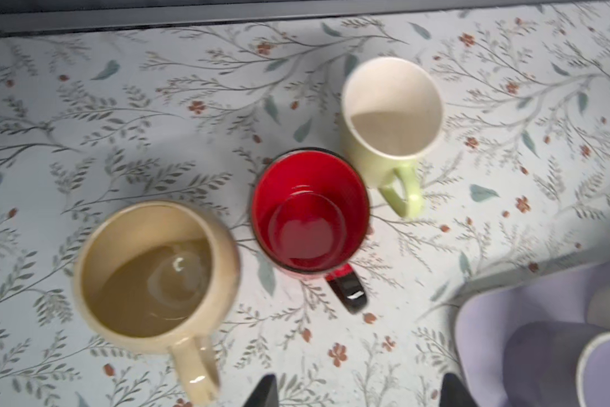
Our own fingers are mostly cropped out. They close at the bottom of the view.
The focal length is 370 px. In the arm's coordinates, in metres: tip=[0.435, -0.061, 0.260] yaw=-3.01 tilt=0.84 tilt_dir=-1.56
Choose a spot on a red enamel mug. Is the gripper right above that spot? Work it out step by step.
Red enamel mug: pixel (311, 197)
Spot straight below the gripper: (318, 354)
Offset right in the image ≈ -0.010 m
Offset up in the image ≈ 0.127 m
Image right, in the arm's axes = (cos(yaw), sin(yaw)) = (cos(-3.01), sin(-3.01)) = (-0.991, -0.131)
Image up, in the arm's axes = (-sin(yaw), cos(yaw)) = (0.131, -0.991)
Move = offset right × image right + offset up × image up = -0.010 × (-0.991, -0.131) + 0.127 × (0.131, -0.991) = (0.027, -0.125) m
New position = tip + move = (0.435, -0.061) + (0.027, -0.125) = (0.462, -0.186) m
Distance to move = √(0.027² + (-0.125)²) = 0.128 m
Lined up (within 0.02 m)? 0.128 ≥ 0.02, so no
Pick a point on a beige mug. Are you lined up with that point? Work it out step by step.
Beige mug: pixel (152, 225)
Spot straight below the gripper: (318, 354)
Offset right in the image ≈ -0.129 m
Offset up in the image ≈ 0.088 m
Image right, in the arm's axes = (cos(yaw), sin(yaw)) = (cos(-3.01), sin(-3.01)) = (-0.991, -0.131)
Image up, in the arm's axes = (-sin(yaw), cos(yaw)) = (0.131, -0.991)
Move = offset right × image right + offset up × image up = -0.129 × (-0.991, -0.131) + 0.088 × (0.131, -0.991) = (0.139, -0.070) m
New position = tip + move = (0.435, -0.061) + (0.139, -0.070) = (0.574, -0.131) m
Distance to move = √(0.139² + (-0.070)²) = 0.156 m
Lined up (within 0.02 m)? 0.156 ≥ 0.02, so no
